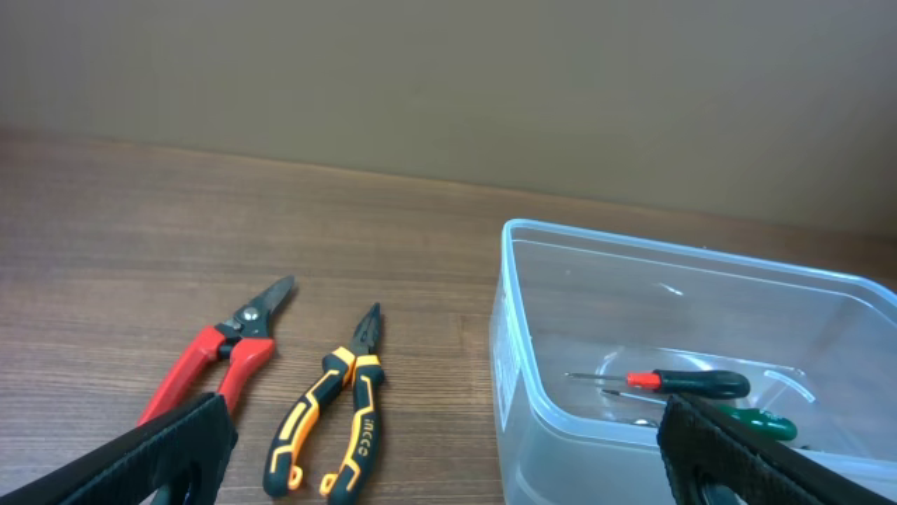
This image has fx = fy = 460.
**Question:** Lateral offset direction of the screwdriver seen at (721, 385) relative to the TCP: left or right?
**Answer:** right

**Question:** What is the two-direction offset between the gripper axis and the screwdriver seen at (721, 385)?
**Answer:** right by 212 mm, down by 174 mm

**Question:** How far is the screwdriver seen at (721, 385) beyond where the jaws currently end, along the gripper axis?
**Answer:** approx. 201 mm

